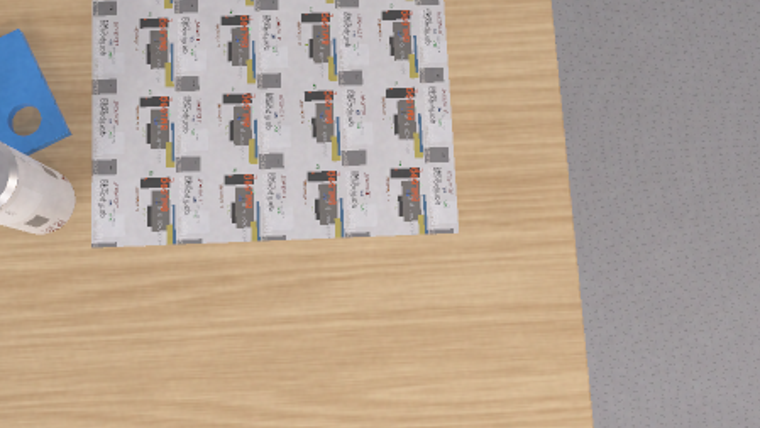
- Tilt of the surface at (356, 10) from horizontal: 0 deg
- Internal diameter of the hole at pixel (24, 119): 3cm
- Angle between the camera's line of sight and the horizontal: 82 deg
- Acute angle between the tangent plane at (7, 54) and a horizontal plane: 0 deg
